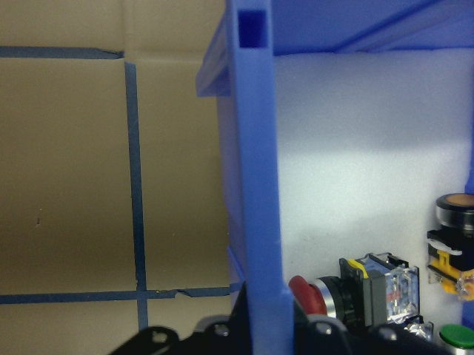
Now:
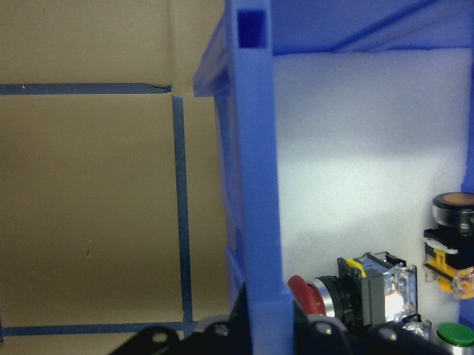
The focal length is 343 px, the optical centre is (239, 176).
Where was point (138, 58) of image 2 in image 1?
[88, 22]
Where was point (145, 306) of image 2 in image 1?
[98, 276]
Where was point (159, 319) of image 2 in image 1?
[112, 289]
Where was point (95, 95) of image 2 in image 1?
[44, 58]
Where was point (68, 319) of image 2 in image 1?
[18, 289]
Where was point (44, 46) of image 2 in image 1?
out of view
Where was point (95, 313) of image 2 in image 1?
[46, 283]
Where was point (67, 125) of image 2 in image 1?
[14, 89]
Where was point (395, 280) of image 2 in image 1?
moved
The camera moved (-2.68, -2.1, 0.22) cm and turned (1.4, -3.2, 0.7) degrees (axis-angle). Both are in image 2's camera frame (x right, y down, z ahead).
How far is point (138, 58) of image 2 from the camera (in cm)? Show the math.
Match in image 1: (88, 22)
Lens distortion: small
With the camera's turn undone = (88, 22) rotated by (-1.4, 3.2, -0.7) degrees = (110, 37)
Parallax in x = 110 - 138 = -28 px
Pixels from centre = 110 - 239 = -129 px
Depth = (focal length * move right - pixels from centre * move ahead) / parallax = (343 * (-2.68) - (-129) * 0.22) / (-28) = (-919.24 - (-28.38)) / (-28) = -890.86 / (-28) = 31.8 cm
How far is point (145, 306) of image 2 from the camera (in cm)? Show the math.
Match in image 1: (98, 276)
Lens distortion: small
With the camera's turn undone = (98, 276) rotated by (-1.4, 3.2, -0.7) degrees = (120, 285)
Parallax in x = 120 - 145 = -25 px
Pixels from centre = 120 - 239 = -119 px
Depth = (focal length * move right - pixels from centre * move ahead) / parallax = (343 * (-2.68) - (-119) * 0.22) / (-25) = (-919.24 - (-26.18)) / (-25) = -893.06 / (-25) = 35.7 cm
